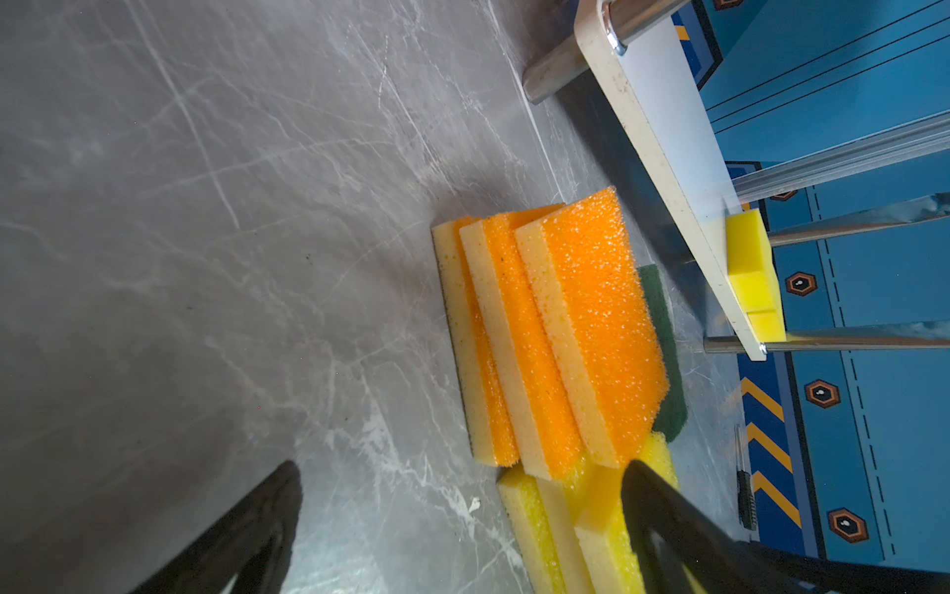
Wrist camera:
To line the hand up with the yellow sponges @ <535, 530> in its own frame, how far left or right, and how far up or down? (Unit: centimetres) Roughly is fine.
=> 4 centimetres to the right and 9 centimetres down
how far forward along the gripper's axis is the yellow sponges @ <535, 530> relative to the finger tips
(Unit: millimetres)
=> Approx. 41 millimetres
